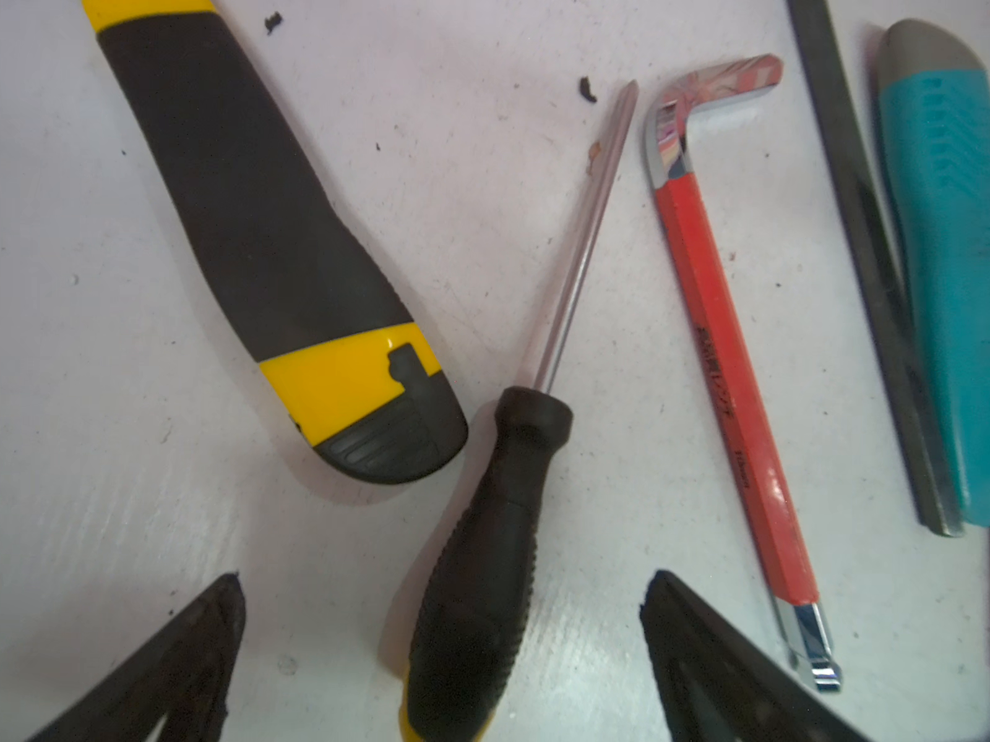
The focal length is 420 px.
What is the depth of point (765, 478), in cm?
12.6
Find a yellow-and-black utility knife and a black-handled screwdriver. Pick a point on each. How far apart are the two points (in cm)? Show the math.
Yellow-and-black utility knife: at (314, 310), depth ≈ 10.0 cm
Black-handled screwdriver: at (471, 622), depth ≈ 9.6 cm
Offset in the image plane ≈ 7.8 cm
Depth offset = 10.0 - 9.6 = 0.4 cm
Total distance = √(offset in the image plane² + depth offset²) = √(7.8² + 0.4²) = 7.8 cm
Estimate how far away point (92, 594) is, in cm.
10.6
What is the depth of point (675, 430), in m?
0.13
